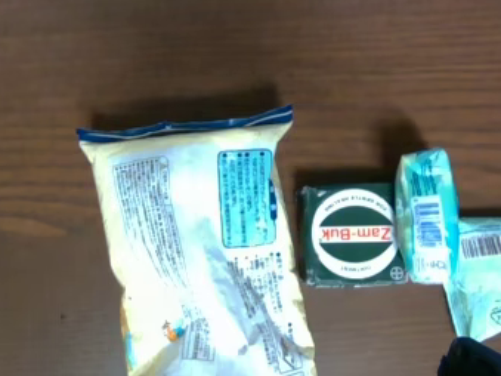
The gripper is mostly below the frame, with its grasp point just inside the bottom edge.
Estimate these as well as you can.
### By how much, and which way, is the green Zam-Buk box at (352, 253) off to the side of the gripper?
The left/right displacement of the green Zam-Buk box at (352, 253) relative to the tool tip is 3.6in to the right.

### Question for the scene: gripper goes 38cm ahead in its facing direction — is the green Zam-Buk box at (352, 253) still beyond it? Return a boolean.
false

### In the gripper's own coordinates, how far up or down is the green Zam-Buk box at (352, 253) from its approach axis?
The up/down offset of the green Zam-Buk box at (352, 253) from the tool axis, in the gripper's own frame, is 3.5in down.

